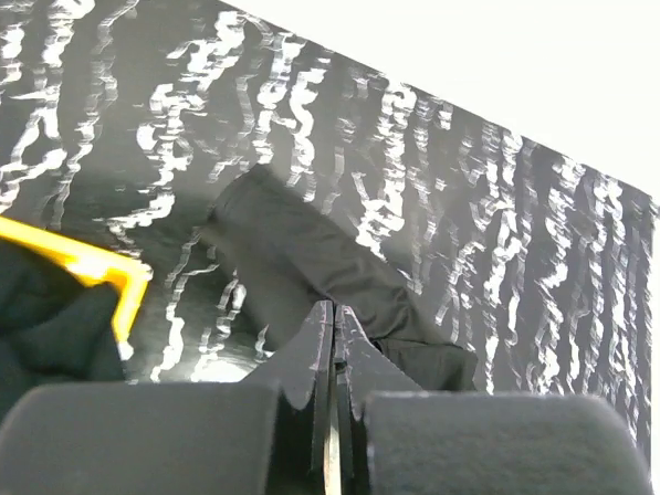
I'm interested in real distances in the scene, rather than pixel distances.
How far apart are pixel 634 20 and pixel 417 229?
323 mm

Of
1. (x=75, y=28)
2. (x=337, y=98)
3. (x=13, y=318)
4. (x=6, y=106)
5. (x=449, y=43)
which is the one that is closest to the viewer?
(x=13, y=318)

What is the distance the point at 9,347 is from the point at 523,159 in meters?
0.695

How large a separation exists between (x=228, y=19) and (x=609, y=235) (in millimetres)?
709

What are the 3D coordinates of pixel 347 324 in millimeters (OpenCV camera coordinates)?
(5, 21, 119)

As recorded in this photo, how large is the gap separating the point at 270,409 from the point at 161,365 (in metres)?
0.452

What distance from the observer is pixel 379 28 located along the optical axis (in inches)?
20.52

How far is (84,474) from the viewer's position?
30 mm

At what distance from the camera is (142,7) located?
0.483 meters

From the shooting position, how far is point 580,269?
2.329 ft

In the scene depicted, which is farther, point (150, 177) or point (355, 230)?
point (355, 230)

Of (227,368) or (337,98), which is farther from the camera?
(337,98)

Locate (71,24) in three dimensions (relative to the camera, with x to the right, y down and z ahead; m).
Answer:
(-0.267, -0.230, 0.452)

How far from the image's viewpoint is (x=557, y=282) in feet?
2.241

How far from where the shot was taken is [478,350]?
0.602 m

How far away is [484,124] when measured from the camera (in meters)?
0.665

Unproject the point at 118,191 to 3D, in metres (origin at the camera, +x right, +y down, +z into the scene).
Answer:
(-0.217, -0.057, 0.448)

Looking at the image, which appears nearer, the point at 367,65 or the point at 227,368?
the point at 227,368

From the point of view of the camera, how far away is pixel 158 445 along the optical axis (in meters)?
0.031

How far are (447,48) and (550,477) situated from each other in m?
0.581

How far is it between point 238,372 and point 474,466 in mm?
470

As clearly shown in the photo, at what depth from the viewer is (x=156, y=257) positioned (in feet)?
1.488

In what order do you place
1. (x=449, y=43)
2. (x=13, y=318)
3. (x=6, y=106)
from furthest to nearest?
(x=449, y=43), (x=6, y=106), (x=13, y=318)
